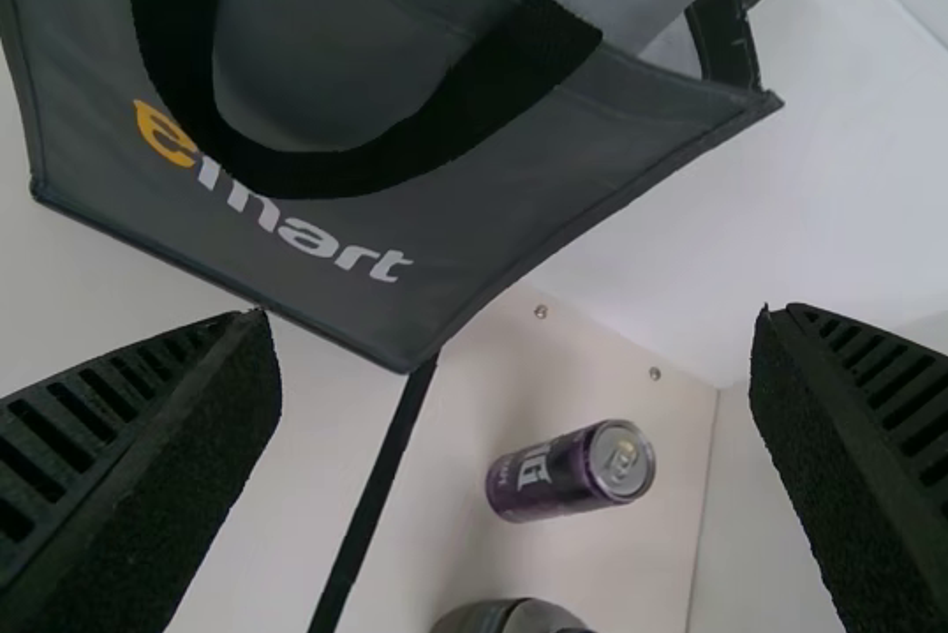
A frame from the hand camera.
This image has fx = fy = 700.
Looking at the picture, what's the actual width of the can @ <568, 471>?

5.4 centimeters

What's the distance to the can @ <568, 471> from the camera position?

46.8 centimeters

